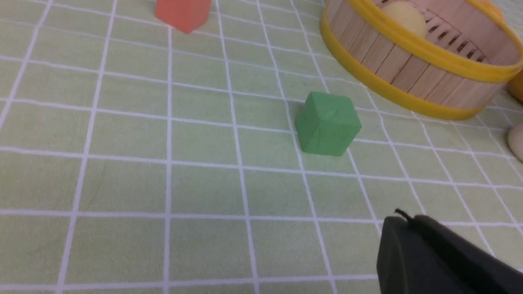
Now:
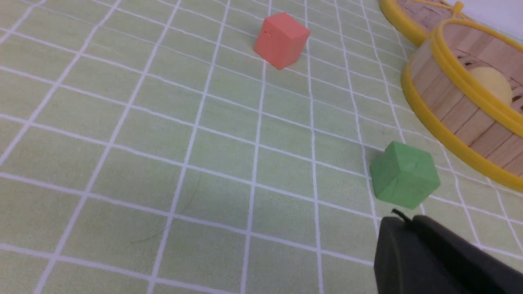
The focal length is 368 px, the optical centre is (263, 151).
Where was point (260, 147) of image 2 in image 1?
[173, 120]
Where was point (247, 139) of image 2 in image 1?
[157, 114]
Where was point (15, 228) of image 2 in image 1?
out of view
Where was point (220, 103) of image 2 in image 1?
[121, 80]
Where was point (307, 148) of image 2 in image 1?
[226, 113]
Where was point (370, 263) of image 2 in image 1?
[302, 219]
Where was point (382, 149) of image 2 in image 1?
[304, 101]
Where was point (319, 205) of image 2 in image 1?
[244, 170]
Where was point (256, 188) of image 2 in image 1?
[173, 166]
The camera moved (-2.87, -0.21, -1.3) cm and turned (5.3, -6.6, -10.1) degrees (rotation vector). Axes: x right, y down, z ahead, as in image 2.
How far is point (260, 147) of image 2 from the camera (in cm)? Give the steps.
In image 1: (173, 120)
Lens distortion: small
Corrected for the turn = (173, 120) rotated by (-5.3, 6.6, 10.1) degrees = (221, 143)
Shift in x = 221 - 260 = -39 px
Pixels from centre = 221 - 263 = -42 px
Depth = (focal length × move right - pixels from centre × move ahead) / shift = (368 × (-2.87) - (-42) × (-1.3)) / (-39) = (-1056.16 - 54.6) / (-39) = -1110.76 / (-39) = 28.5 cm
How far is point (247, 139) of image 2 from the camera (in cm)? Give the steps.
In image 1: (157, 114)
Lens distortion: small
Corrected for the turn = (157, 114) rotated by (-5.3, 6.6, 10.1) degrees = (207, 135)
Shift in x = 207 - 247 = -40 px
Pixels from centre = 207 - 263 = -56 px
Depth = (focal length × move right - pixels from centre × move ahead) / shift = (368 × (-2.87) - (-56) × (-1.3)) / (-40) = (-1056.16 - 72.8) / (-40) = -1128.96 / (-40) = 28.2 cm
